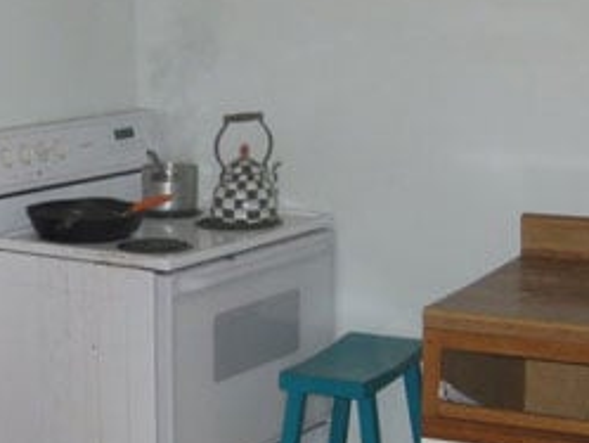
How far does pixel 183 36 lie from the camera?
4.83 metres

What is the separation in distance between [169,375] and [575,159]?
1189 mm

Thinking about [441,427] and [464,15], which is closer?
[441,427]

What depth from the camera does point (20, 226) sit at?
4352mm

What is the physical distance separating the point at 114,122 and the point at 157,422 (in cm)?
104

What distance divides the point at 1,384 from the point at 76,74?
95 cm

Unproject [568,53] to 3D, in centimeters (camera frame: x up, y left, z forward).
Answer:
(43, -70, 426)

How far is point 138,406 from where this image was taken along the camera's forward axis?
159 inches

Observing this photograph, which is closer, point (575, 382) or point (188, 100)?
point (575, 382)

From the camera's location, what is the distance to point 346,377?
416 cm

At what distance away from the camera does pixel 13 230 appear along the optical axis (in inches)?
170

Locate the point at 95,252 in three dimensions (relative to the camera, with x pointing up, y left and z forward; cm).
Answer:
(-8, 50, 407)

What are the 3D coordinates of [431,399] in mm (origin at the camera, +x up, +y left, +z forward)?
(-373, -287, 3468)

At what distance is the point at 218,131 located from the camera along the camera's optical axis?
478 cm

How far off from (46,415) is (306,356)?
2.61ft

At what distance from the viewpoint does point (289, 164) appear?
4703 mm

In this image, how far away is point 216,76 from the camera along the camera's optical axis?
4.80 m

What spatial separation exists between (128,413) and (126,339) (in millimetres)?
187

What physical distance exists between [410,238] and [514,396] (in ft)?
2.14

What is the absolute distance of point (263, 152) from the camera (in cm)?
476
